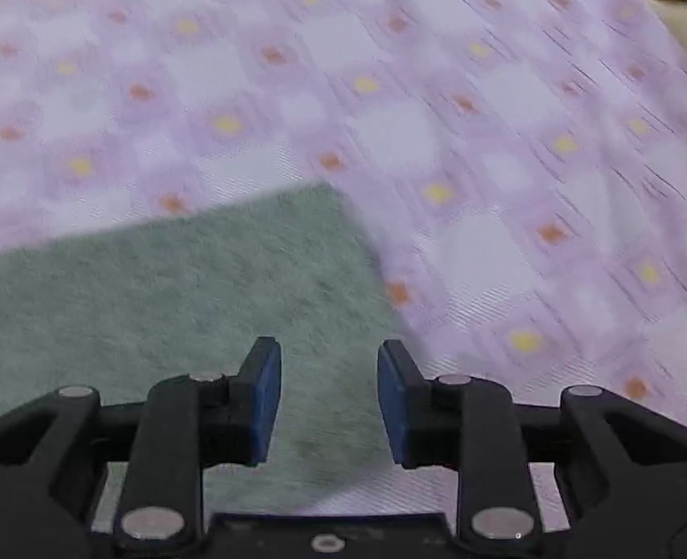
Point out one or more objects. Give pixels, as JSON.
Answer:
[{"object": "pants", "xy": [75, 304]}]

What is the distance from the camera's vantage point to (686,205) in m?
0.299

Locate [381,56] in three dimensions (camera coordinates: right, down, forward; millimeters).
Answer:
(23, -135, 348)

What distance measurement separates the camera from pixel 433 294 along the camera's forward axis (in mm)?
264

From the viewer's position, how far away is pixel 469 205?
0.291 m

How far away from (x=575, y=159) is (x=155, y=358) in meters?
0.239

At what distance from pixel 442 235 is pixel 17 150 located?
0.230 meters

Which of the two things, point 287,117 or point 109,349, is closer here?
point 109,349

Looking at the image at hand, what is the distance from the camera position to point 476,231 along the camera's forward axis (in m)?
0.282

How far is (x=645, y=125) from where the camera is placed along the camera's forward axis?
1.092 ft

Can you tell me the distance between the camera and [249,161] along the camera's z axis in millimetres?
297

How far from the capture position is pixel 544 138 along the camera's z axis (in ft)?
1.044

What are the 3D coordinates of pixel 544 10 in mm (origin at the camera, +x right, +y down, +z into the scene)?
(149, -194, 390)

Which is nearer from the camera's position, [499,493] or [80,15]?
[499,493]

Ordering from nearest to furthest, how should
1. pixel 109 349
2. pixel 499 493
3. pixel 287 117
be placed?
1. pixel 499 493
2. pixel 109 349
3. pixel 287 117

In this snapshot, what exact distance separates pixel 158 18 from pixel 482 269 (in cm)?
26.4

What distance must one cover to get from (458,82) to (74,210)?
0.745 ft

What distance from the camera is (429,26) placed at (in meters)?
0.366
